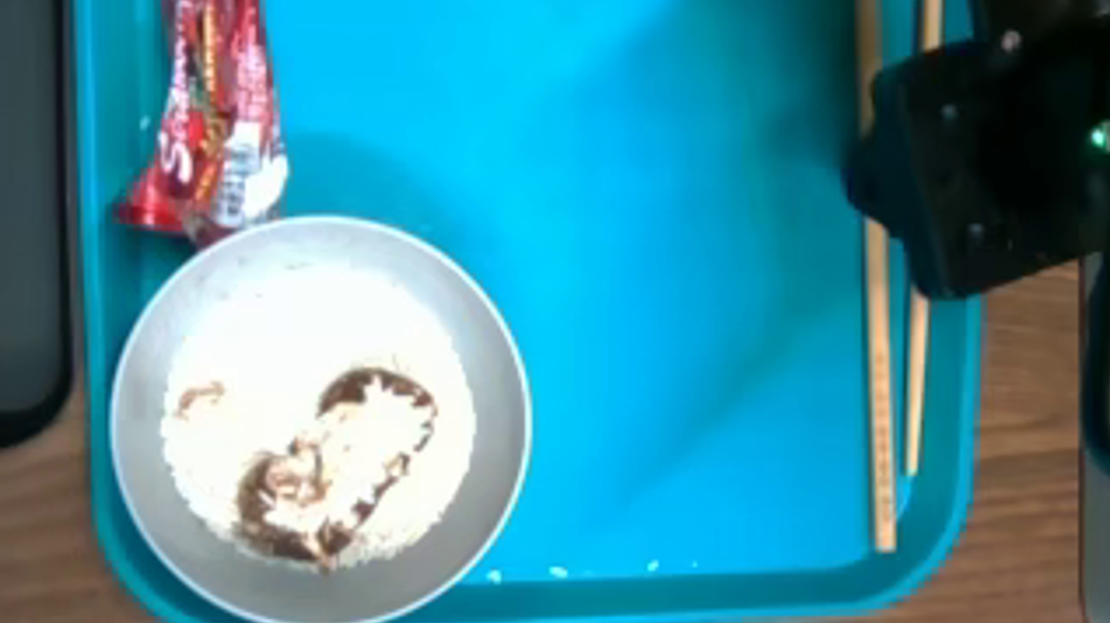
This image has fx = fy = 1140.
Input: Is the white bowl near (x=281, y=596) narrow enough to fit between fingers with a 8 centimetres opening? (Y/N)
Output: N
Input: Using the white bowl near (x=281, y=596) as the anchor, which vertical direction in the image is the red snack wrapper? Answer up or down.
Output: up
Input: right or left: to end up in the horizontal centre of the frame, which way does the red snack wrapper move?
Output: right
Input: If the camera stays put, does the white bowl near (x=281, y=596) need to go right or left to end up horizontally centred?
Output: right
